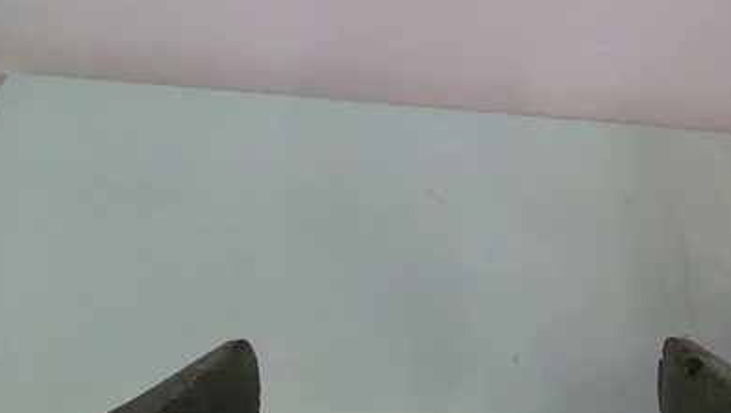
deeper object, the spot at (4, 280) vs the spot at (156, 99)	the spot at (156, 99)
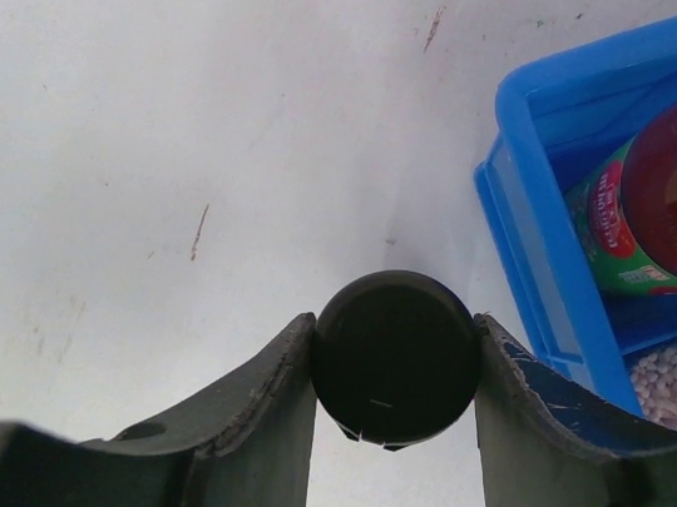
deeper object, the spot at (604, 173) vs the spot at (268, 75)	the spot at (268, 75)
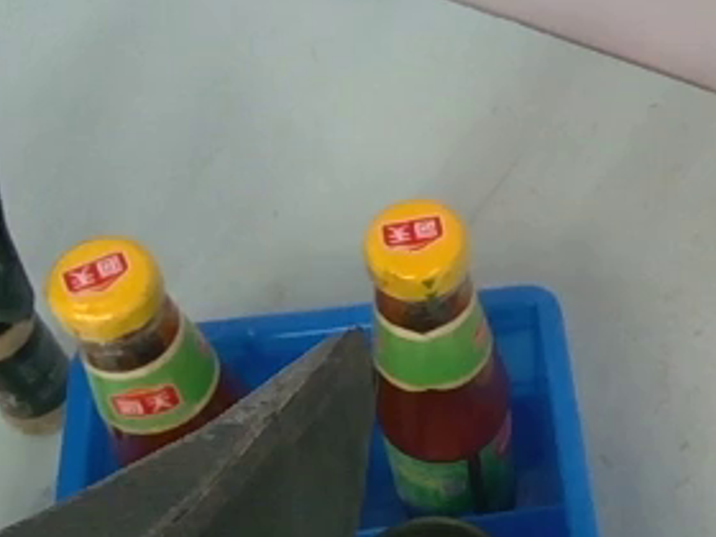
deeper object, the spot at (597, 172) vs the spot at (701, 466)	the spot at (597, 172)
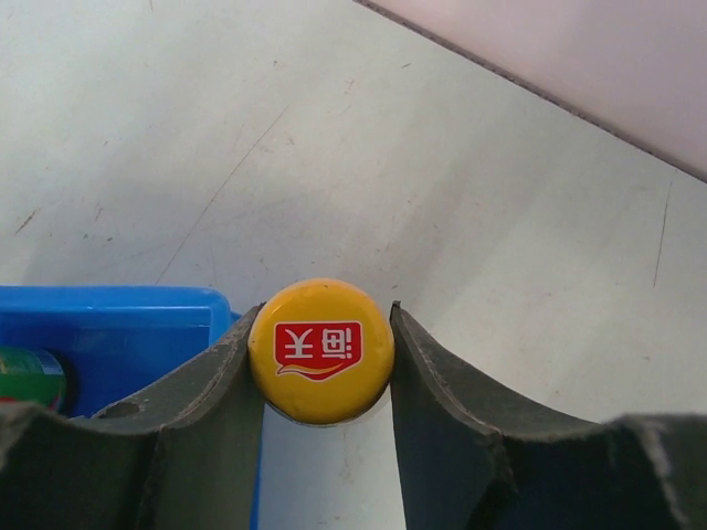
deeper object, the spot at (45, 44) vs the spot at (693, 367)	the spot at (45, 44)
